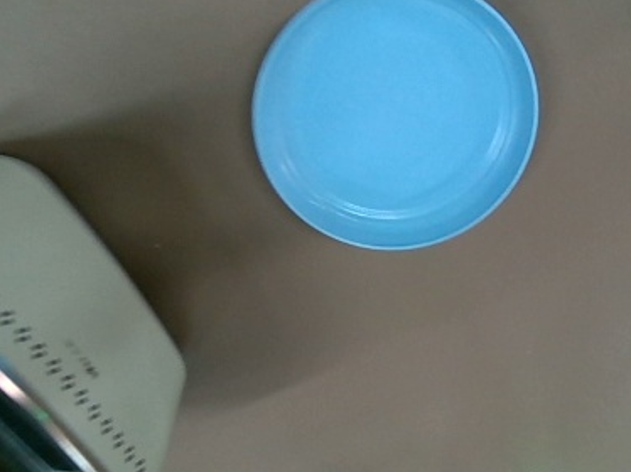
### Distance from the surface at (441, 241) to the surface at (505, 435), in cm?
23.4 cm

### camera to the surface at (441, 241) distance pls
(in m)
0.526 m

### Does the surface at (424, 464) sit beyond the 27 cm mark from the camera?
Yes

